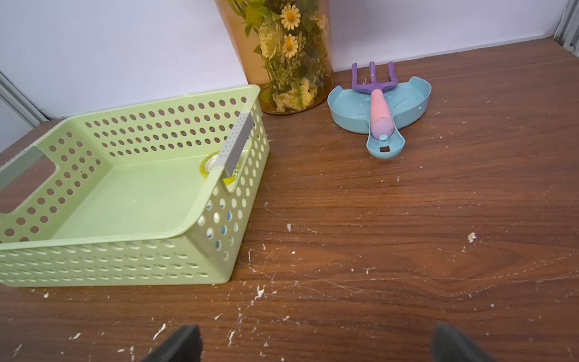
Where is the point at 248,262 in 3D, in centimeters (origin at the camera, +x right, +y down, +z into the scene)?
(-3.9, 7.6, 24.6)

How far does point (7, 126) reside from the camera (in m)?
0.70

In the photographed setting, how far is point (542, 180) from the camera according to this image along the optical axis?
0.752ft

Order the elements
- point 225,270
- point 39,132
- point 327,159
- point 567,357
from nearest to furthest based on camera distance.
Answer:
point 567,357
point 225,270
point 327,159
point 39,132

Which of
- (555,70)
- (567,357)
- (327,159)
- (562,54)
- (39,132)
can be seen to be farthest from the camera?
(39,132)

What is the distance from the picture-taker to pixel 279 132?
0.40 m

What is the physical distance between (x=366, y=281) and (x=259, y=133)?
20.1 centimetres

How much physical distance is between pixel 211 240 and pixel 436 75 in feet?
1.43

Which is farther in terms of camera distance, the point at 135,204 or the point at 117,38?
the point at 117,38

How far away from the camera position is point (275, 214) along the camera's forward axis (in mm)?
281

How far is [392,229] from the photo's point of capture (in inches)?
9.14

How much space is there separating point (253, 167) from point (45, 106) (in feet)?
2.41

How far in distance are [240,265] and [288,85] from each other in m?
0.27

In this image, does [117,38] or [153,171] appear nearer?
[153,171]

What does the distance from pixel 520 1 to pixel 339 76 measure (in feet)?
1.03

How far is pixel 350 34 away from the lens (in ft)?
1.59

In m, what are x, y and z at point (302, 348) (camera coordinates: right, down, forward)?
(0.010, 0.118, 0.181)

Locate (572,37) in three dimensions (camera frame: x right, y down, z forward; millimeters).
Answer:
(484, -230, 415)

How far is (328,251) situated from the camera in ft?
0.76

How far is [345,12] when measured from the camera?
0.46 metres

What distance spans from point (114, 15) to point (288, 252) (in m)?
0.58

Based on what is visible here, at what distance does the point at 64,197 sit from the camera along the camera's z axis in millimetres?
367

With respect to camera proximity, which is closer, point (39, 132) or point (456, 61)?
point (456, 61)
